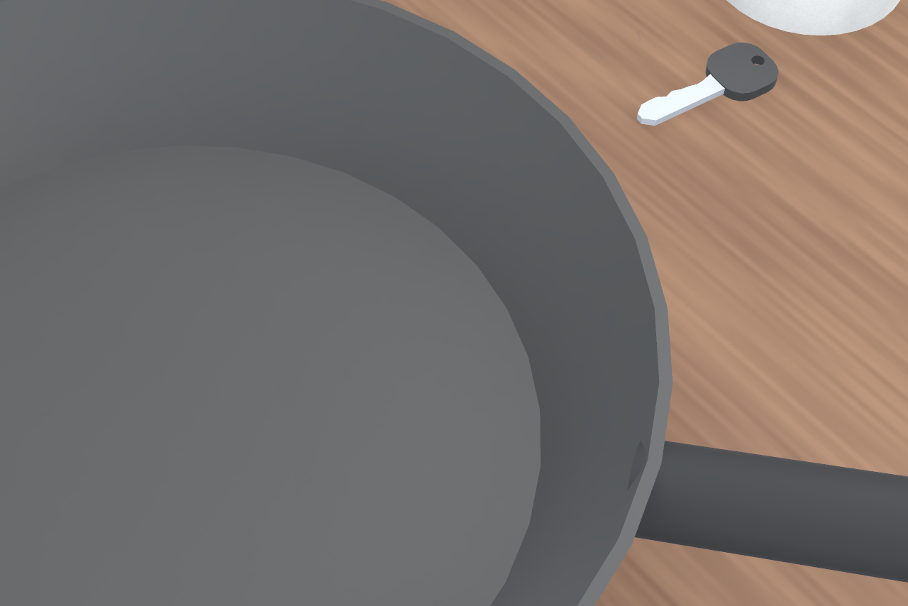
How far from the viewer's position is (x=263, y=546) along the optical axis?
38.0 centimetres

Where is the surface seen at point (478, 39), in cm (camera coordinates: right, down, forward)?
(0.7, -7.9, 48.6)

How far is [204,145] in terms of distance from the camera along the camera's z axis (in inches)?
17.86

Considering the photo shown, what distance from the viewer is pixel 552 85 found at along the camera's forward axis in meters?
0.475

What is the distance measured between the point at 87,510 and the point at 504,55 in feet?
0.614

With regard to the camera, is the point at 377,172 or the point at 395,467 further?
the point at 377,172

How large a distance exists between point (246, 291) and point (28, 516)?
8.1 centimetres

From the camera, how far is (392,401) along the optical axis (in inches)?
15.91

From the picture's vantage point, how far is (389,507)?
0.386 metres

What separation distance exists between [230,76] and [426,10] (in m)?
0.076

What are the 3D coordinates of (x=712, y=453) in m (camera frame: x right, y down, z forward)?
(0.056, 0.032, 0.349)

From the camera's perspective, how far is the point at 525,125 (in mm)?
413

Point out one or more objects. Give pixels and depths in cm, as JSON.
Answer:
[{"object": "key", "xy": [721, 79], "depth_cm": 47.3}]

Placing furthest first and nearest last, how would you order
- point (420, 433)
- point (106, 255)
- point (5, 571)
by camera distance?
point (106, 255)
point (420, 433)
point (5, 571)

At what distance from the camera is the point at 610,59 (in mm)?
482

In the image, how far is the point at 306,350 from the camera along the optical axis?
0.413 meters

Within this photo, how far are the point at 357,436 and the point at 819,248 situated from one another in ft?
0.455
